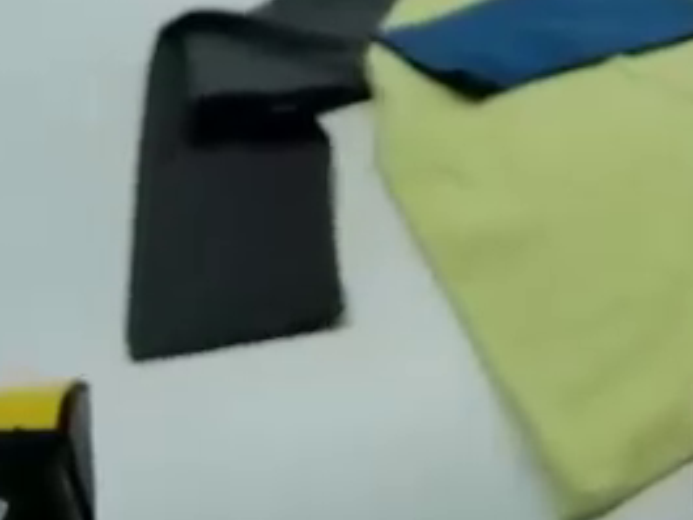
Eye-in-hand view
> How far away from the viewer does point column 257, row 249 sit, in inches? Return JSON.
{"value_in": 9.5}
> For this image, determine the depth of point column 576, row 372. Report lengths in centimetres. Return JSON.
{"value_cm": 19.4}
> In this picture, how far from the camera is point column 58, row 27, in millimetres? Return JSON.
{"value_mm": 382}
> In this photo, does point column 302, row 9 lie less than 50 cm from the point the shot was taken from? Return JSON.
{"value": true}
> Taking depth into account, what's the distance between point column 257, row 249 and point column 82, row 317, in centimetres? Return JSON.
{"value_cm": 8.4}
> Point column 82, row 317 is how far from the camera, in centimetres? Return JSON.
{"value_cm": 22.2}
